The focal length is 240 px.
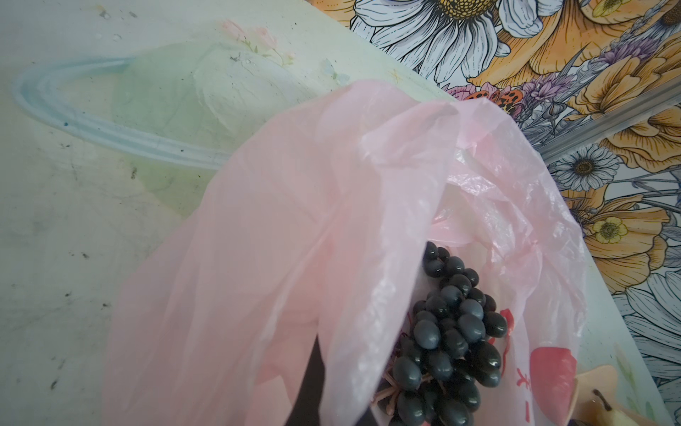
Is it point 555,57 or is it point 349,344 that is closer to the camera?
point 349,344

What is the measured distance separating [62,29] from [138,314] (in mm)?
197

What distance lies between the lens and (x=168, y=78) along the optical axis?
7.75 inches

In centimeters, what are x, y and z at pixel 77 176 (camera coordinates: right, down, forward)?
(-15.1, -1.6, 14.2)

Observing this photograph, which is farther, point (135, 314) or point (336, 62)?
point (336, 62)

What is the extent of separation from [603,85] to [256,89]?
77.3 cm

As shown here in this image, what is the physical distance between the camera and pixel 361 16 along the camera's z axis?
0.41 metres

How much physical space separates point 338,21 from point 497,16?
0.908 feet

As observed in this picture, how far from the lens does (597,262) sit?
0.61 meters

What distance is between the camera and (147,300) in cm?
13.4

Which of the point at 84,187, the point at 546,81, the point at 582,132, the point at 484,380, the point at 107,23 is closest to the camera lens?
the point at 84,187

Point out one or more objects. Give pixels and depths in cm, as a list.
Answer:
- grapes (449, 332): 17.7 cm

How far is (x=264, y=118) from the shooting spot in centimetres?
23.1

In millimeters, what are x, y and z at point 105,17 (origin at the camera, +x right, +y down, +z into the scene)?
(-180, -140, 190)

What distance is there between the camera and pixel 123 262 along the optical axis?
0.14 meters

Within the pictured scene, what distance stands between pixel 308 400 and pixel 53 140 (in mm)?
198

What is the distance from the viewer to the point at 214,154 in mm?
191

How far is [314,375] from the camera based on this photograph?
0.237 feet
